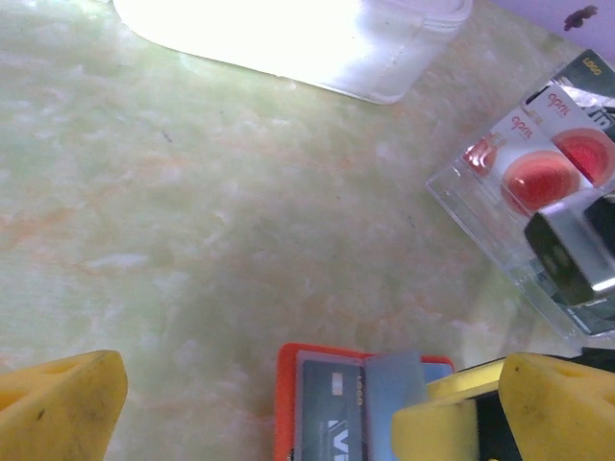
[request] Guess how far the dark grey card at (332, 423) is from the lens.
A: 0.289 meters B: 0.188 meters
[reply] B
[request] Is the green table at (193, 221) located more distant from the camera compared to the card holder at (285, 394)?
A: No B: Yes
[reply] B
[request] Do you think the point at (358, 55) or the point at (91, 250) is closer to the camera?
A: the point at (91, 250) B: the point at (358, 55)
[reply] A
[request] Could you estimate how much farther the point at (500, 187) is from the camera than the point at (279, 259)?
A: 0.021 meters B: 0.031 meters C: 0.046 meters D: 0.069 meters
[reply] D
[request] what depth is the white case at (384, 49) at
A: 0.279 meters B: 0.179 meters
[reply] A
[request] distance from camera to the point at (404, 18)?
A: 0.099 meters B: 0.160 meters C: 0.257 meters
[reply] C
